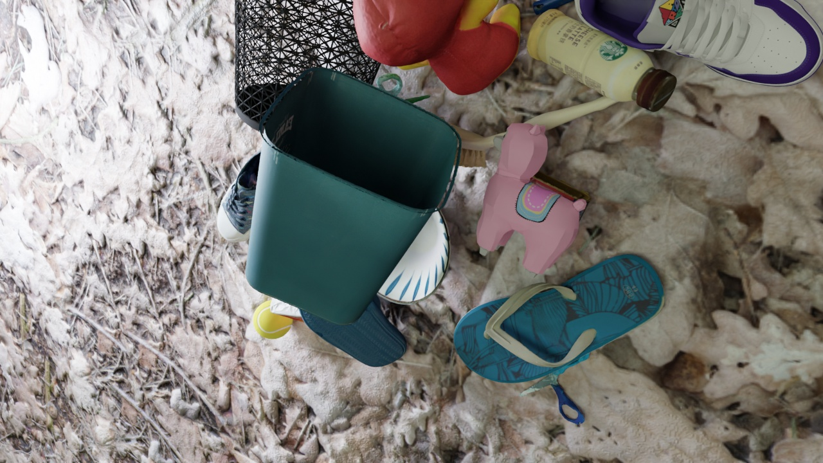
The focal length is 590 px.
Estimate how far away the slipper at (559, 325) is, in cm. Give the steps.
Edge pixels: (461, 358), (662, 284)
Physical size parallel to the image plane ≈ 27.1 cm
Size in pixels = sqrt((662 - 461)^2 + (358 - 284)^2) = 214 px
Depth = focal length * physical size / size in pixels = 590 * 27.1 / 214 = 74.7 cm
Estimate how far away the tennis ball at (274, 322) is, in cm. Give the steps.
Edge pixels: (255, 309), (285, 334)
Physical size parallel to the image plane ≈ 6.6 cm
Size in pixels = sqrt((285 - 255)^2 + (334 - 309)^2) = 39 px
Depth = focal length * physical size / size in pixels = 590 * 6.6 / 39 = 99.8 cm
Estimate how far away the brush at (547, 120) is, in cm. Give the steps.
Edge pixels: (458, 134), (617, 101)
Physical size parallel to the image plane ≈ 19.3 cm
Size in pixels = sqrt((617 - 458)^2 + (134 - 101)^2) = 162 px
Depth = focal length * physical size / size in pixels = 590 * 19.3 / 162 = 70.3 cm
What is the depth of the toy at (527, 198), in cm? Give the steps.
Edge pixels: (536, 124), (493, 250)
Physical size parallel to the image plane ≈ 15.0 cm
Size in pixels = sqrt((536 - 493)^2 + (250 - 124)^2) = 133 px
Depth = focal length * physical size / size in pixels = 590 * 15.0 / 133 = 66.5 cm
